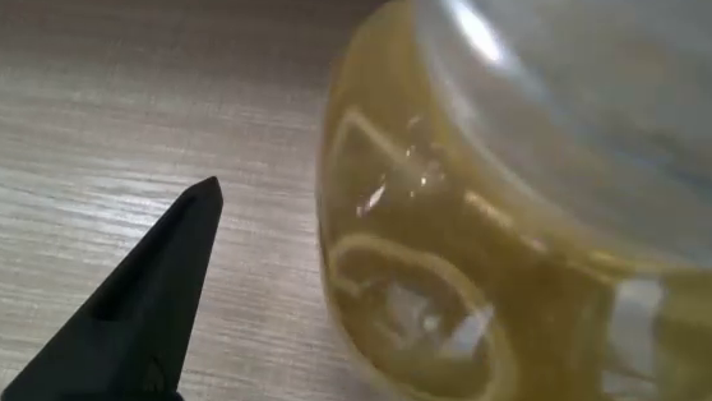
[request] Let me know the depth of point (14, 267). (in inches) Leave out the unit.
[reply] 6.2
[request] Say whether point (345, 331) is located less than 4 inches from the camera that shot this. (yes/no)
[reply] no
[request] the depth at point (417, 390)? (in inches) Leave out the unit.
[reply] 6.1
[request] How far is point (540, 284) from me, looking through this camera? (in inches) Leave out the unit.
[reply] 6.9
